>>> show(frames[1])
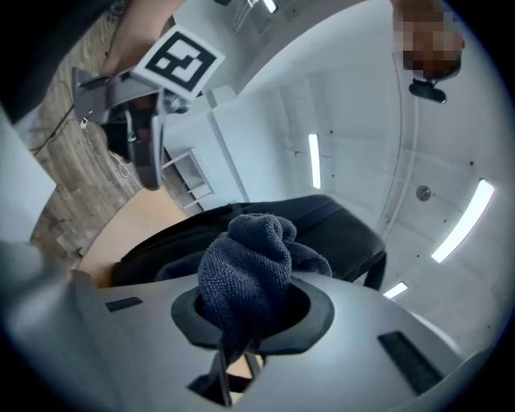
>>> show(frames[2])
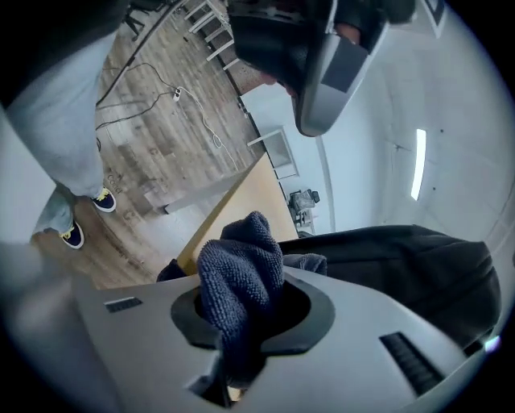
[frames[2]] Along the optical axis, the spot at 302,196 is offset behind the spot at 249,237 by 3.09 meters.
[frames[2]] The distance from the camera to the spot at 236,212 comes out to 0.19 meters.
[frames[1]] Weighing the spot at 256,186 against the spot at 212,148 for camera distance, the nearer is the spot at 212,148.
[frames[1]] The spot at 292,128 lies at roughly 2.90 meters from the camera.
